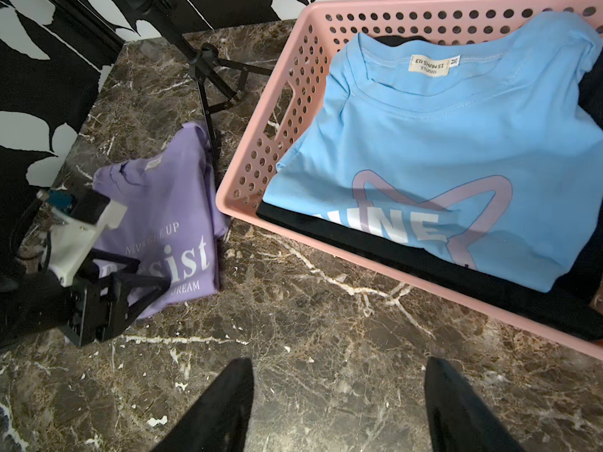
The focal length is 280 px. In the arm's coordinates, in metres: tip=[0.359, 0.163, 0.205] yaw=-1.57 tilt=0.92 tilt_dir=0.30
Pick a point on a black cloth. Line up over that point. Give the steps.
Black cloth: at (559, 308)
Going straight down, the gripper lands at: (409, 348)
Error right in the image ≈ 0.103 m
Error up in the image ≈ 0.025 m
Image right, in the arm's axes = (cos(yaw), sin(yaw)) = (cos(-1.57), sin(-1.57)) = (0.001, -1.000)
Image up, in the arm's axes = (-sin(yaw), cos(yaw)) = (1.000, 0.001)
Move = error right × image right + error up × image up = 0.103 × (0.001, -1.000) + 0.025 × (1.000, 0.001) = (0.025, -0.103) m
New position = tip + move = (0.359, 0.163) + (0.025, -0.103) = (0.384, 0.060) m
Length of the move = √(0.025² + (-0.103)²) = 0.106 m
Lined up before moving (within 0.02 m)? 0.106 ≥ 0.02, so no
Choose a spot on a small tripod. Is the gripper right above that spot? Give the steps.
Small tripod: at (150, 9)
Going straight down, the gripper lands at: (409, 348)
Error right in the image ≈ -0.218 m
Error up in the image ≈ 0.306 m
Image right, in the arm's axes = (cos(yaw), sin(yaw)) = (cos(-1.57), sin(-1.57)) = (0.001, -1.000)
Image up, in the arm's axes = (-sin(yaw), cos(yaw)) = (1.000, 0.001)
Move = error right × image right + error up × image up = -0.218 × (0.001, -1.000) + 0.306 × (1.000, 0.001) = (0.306, 0.218) m
New position = tip + move = (0.359, 0.163) + (0.306, 0.218) = (0.665, 0.381) m
Length of the move = √(0.306² + 0.218²) = 0.376 m
Lined up (within 0.02 m)? 0.376 ≥ 0.02, so no
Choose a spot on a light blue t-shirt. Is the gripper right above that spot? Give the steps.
Light blue t-shirt: at (464, 164)
Going straight down, the gripper lands at: (409, 348)
Error right in the image ≈ 0.067 m
Error up in the image ≈ 0.137 m
Image right, in the arm's axes = (cos(yaw), sin(yaw)) = (cos(-1.57), sin(-1.57)) = (0.001, -1.000)
Image up, in the arm's axes = (-sin(yaw), cos(yaw)) = (1.000, 0.001)
Move = error right × image right + error up × image up = 0.067 × (0.001, -1.000) + 0.137 × (1.000, 0.001) = (0.137, -0.067) m
New position = tip + move = (0.359, 0.163) + (0.137, -0.067) = (0.496, 0.096) m
Length of the move = √(0.137² + (-0.067)²) = 0.153 m
Lined up (within 0.02 m)? 0.153 ≥ 0.02, so no
